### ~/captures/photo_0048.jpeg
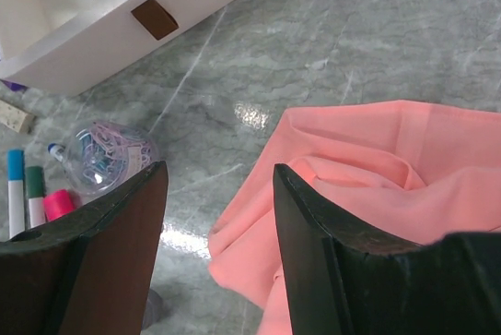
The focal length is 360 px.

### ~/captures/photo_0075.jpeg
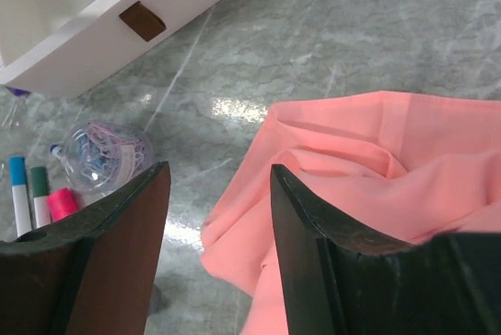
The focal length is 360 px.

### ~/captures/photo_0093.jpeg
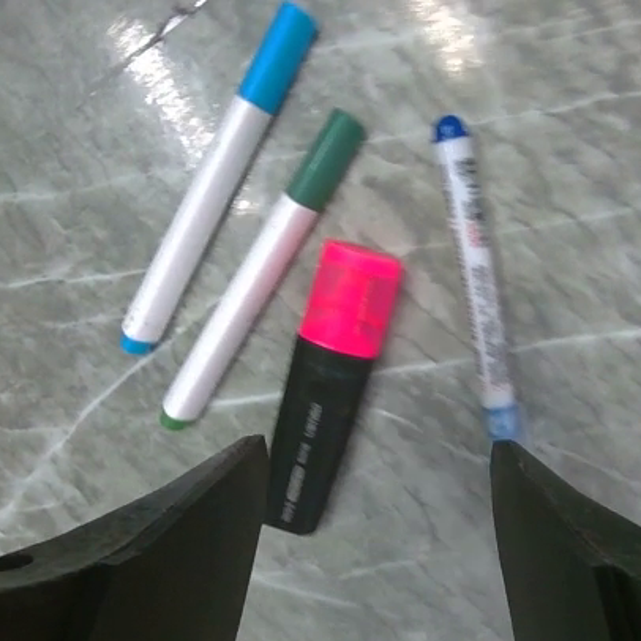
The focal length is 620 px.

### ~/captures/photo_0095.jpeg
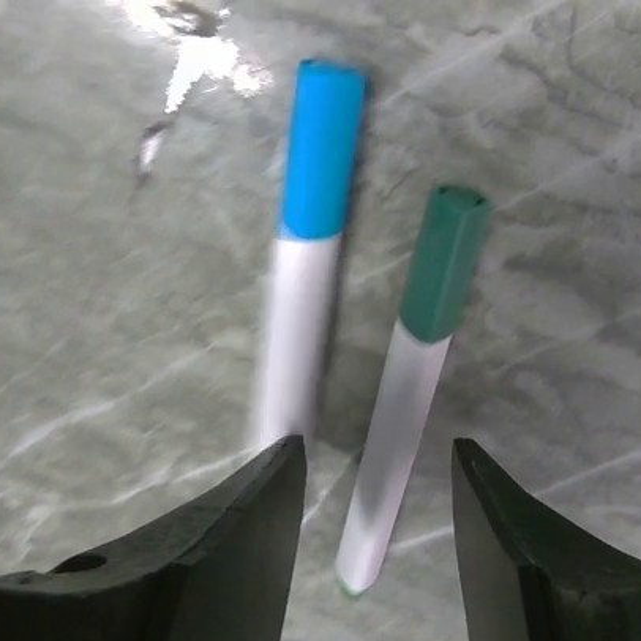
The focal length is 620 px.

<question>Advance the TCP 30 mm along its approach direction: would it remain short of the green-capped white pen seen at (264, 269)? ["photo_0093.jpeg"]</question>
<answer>Yes</answer>
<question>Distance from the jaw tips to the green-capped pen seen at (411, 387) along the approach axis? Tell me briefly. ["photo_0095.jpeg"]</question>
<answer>That'd be 7 mm.</answer>
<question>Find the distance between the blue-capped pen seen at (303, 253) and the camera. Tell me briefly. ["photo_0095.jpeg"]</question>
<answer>It's 123 mm away.</answer>
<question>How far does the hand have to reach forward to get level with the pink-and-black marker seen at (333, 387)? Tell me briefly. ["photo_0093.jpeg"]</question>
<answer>Around 46 mm forward.</answer>
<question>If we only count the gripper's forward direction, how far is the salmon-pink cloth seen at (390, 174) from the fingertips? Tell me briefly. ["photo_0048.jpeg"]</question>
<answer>52 mm ahead.</answer>
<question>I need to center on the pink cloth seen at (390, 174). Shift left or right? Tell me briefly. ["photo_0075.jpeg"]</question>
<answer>Right.</answer>
